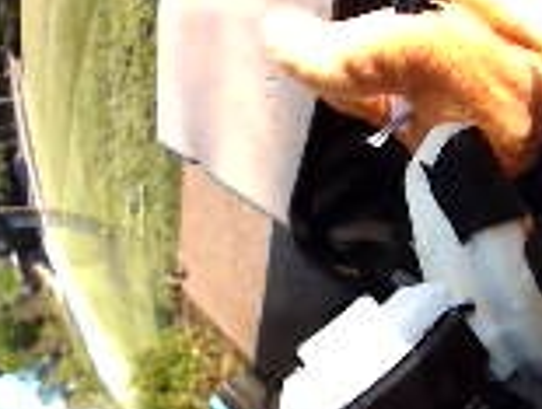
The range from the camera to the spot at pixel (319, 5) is 0.26 m.
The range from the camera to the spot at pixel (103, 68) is 1.75 m.
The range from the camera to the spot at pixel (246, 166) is 0.43 m.
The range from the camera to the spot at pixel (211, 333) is 2.00 m.
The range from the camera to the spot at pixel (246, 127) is 0.40 m.
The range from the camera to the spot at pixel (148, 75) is 1.36 m.
